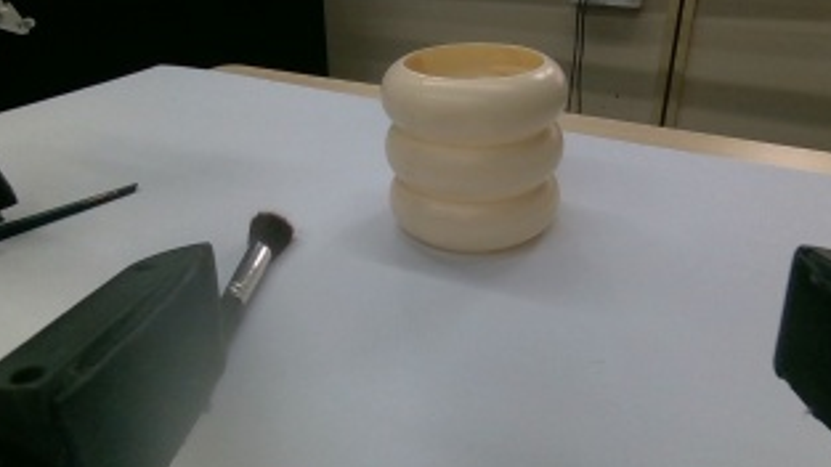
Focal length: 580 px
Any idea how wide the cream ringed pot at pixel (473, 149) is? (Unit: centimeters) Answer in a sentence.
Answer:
The real-world width of the cream ringed pot at pixel (473, 149) is close to 9.6 centimeters.
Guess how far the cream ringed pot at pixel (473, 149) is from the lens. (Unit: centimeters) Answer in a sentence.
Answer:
The range from the camera to the cream ringed pot at pixel (473, 149) is 29.5 centimeters.
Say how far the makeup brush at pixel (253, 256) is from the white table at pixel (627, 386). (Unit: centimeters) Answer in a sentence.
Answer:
A straight line from the makeup brush at pixel (253, 256) to the white table at pixel (627, 386) would be 20.1 centimeters long.
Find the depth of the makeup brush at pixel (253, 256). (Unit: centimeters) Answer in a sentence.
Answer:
The estimated depth of the makeup brush at pixel (253, 256) from the camera is 31.3 centimeters.
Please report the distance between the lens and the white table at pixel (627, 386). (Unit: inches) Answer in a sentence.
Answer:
Along the camera's viewing axis, the white table at pixel (627, 386) is 9.4 inches out.
